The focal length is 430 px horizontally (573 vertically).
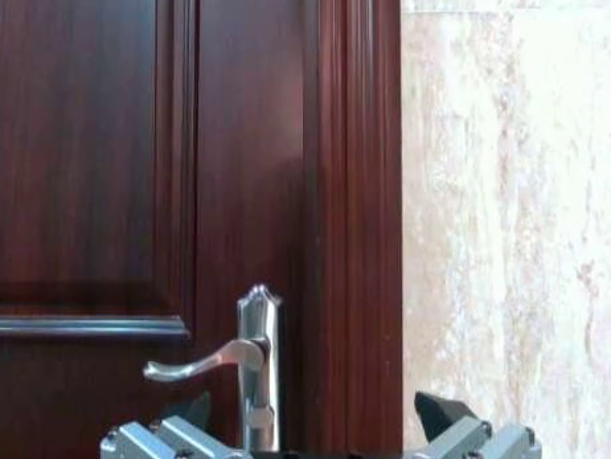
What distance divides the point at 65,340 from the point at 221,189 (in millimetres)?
209

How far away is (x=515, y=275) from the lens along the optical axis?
35.1 cm

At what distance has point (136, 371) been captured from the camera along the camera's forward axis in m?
0.446

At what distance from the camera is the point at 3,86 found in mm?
467

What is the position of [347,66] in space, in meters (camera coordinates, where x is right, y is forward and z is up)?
(0.033, 0.350, 0.097)

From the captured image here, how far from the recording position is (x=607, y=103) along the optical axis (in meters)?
0.360

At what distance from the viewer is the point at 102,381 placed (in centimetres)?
44.6

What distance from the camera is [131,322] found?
451 mm

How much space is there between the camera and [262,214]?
45.7cm

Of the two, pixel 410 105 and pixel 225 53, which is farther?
pixel 225 53

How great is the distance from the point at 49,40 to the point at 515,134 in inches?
18.82

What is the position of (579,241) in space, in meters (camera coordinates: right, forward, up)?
(0.222, 0.352, -0.008)

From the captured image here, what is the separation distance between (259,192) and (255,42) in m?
0.122

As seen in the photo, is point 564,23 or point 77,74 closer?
point 564,23

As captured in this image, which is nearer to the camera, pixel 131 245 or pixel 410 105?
pixel 410 105

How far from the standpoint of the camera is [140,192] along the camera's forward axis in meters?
0.461

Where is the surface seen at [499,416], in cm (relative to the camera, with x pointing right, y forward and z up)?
(15.6, 34.3, -11.3)

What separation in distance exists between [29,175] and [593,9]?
0.555 m

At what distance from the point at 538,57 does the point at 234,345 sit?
0.322 meters

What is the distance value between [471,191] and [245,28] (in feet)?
0.886

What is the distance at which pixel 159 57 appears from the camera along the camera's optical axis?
1.543ft
